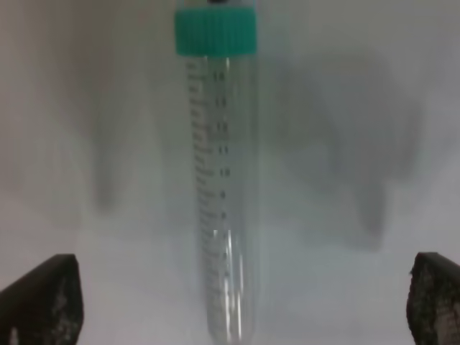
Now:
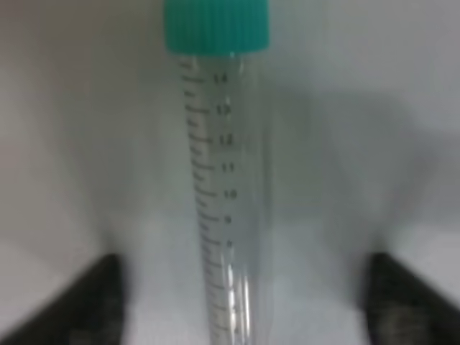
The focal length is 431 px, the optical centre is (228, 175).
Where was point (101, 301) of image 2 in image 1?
on the gripper
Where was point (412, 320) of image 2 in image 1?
on the gripper
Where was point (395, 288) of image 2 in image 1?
on the gripper
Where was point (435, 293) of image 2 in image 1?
on the gripper
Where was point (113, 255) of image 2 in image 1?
on the gripper
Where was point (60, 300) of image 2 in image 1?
on the gripper
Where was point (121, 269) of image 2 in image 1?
on the gripper
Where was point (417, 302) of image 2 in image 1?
on the gripper
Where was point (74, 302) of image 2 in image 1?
on the gripper
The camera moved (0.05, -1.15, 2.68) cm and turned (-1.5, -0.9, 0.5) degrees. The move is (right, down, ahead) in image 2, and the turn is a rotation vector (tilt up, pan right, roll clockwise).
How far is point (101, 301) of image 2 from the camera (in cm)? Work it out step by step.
Match in image 1: it moves with the camera, so can't triangulate
Estimated depth: about 9.5 cm
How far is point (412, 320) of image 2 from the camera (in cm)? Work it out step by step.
Match in image 1: it moves with the camera, so can't triangulate
Estimated depth: about 9.1 cm
